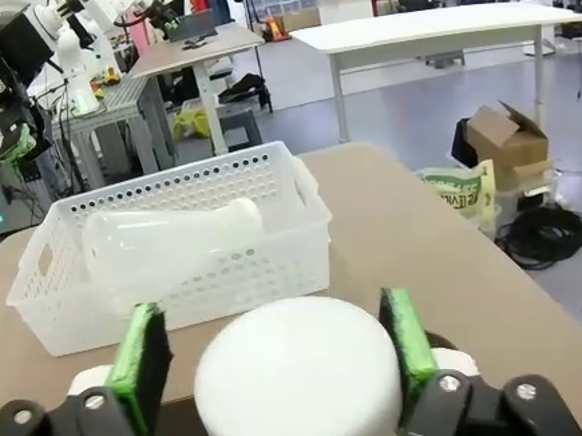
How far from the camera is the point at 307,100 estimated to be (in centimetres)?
424.1

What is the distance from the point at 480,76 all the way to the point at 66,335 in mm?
4281

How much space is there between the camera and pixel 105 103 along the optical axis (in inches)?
79.83

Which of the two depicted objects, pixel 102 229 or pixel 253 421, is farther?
pixel 102 229

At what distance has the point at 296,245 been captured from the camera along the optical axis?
39.2cm

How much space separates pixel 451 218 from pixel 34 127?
405 mm

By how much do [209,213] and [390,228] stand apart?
18.5cm

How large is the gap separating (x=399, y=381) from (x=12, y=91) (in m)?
0.358

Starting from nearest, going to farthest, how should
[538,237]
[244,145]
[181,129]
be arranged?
[538,237] < [244,145] < [181,129]

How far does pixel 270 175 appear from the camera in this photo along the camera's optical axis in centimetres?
57.3

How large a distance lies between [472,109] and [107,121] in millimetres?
2540

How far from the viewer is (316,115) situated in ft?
12.457

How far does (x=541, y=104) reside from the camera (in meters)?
1.971

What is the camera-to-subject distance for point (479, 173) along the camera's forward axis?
5.728ft

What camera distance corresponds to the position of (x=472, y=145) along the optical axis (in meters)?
2.098

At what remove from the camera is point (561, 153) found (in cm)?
244.2

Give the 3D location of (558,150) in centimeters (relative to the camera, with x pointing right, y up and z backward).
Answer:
(153.2, 37.5, -246.6)

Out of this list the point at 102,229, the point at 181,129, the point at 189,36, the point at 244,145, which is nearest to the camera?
the point at 102,229

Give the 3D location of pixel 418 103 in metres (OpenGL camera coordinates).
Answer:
(0.987, 0.876, -3.594)

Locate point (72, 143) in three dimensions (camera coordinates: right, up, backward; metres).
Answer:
(-0.988, 0.336, -2.034)

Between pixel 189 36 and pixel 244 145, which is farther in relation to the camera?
pixel 244 145

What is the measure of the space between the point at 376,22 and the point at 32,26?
70.25 inches

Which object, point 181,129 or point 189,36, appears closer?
point 189,36
